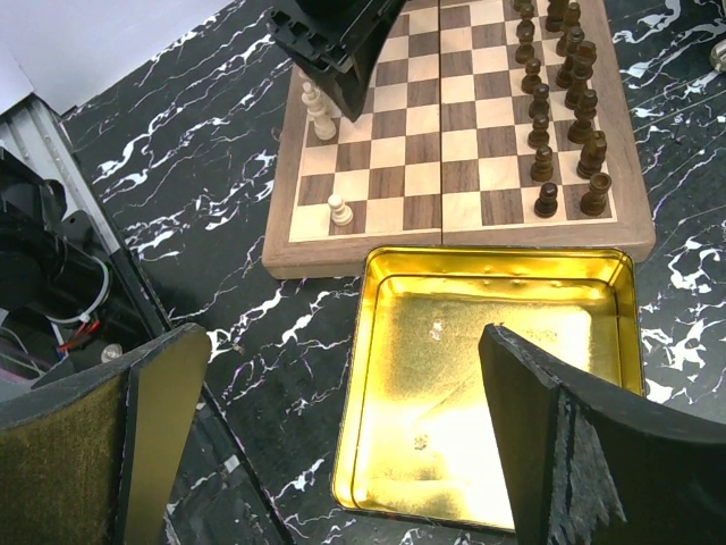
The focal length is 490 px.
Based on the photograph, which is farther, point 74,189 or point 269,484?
point 74,189

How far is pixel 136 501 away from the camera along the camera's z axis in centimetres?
10.3

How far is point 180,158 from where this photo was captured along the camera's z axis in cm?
50.3

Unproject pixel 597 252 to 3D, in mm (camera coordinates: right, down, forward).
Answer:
(148, -13, 308)

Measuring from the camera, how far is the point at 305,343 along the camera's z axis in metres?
0.380

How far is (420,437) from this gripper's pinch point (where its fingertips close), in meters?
0.204

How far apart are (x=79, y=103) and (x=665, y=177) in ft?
2.200

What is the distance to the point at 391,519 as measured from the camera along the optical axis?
1.019 ft

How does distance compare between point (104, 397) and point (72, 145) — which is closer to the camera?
point (104, 397)

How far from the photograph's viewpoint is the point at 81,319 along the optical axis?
0.417 m

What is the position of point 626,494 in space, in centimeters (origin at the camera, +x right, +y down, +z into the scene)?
(3.7, 3.1, 6.7)

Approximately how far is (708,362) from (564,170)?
0.161m

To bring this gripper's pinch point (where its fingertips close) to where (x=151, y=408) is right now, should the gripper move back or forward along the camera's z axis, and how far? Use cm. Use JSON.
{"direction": "back", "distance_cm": 3.9}

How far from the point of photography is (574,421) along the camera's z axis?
0.276 feet

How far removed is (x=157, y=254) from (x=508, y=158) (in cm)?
32.0

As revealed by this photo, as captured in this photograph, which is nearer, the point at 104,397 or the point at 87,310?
the point at 104,397

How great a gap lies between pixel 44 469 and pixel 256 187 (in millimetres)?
405

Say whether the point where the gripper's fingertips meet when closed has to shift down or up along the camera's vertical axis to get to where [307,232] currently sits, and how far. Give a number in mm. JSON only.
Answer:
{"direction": "up", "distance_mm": 51}

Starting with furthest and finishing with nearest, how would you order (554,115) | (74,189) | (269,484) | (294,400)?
(74,189)
(554,115)
(294,400)
(269,484)

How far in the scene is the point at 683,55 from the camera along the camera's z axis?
416mm

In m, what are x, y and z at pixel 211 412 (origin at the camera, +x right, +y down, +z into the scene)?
(-0.116, 0.108, 0.377)

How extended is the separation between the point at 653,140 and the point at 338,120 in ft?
0.853

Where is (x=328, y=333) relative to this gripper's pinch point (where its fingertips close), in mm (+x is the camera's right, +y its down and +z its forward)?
(-20, 28, 231)

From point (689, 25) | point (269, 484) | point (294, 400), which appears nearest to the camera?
point (269, 484)

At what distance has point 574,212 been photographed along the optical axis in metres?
0.349

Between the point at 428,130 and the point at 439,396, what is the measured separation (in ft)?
0.712

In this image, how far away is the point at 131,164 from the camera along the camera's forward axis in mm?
517
